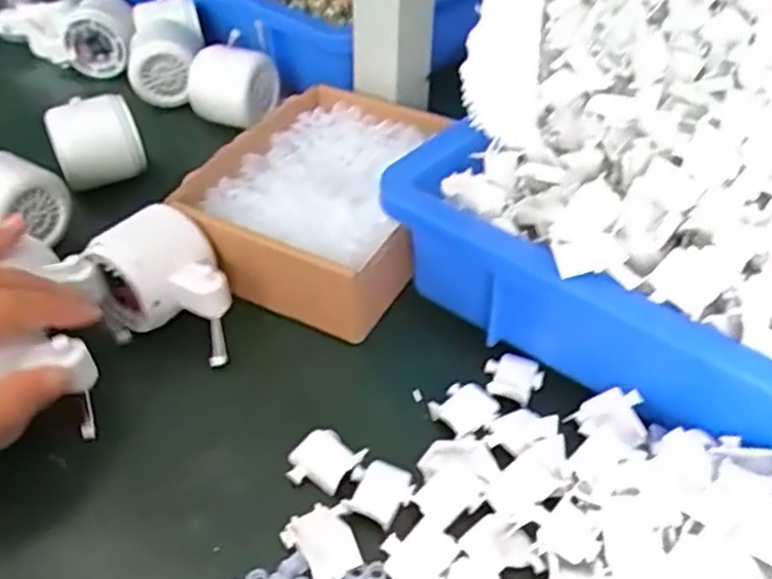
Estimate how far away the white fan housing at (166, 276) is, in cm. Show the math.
Endpoints: (139, 210), (218, 367)
Real span ≈ 9.7 cm
Span in pixels = √((218 - 139)² + (367 - 210)²) = 176 px
Focal length ≈ 720 px
Depth = focal length × real span / span in pixels = 720 × 9.7 / 176 = 39.7 cm
